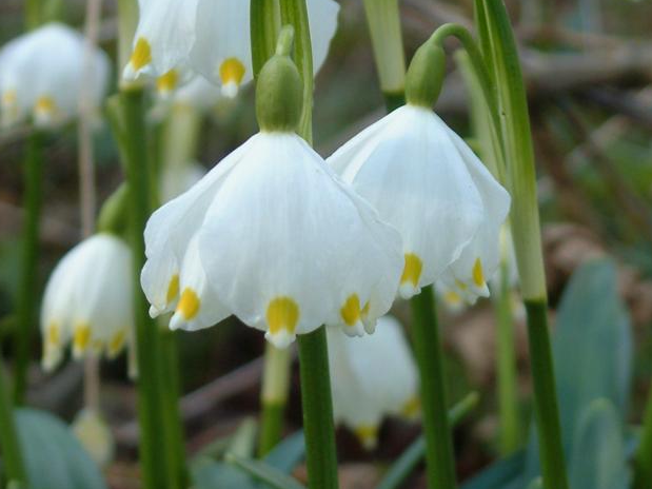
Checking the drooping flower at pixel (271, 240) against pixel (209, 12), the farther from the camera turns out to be pixel (209, 12).
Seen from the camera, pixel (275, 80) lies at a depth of seven inches.
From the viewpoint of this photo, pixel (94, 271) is eleven inches away.
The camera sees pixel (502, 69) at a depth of eight inches.
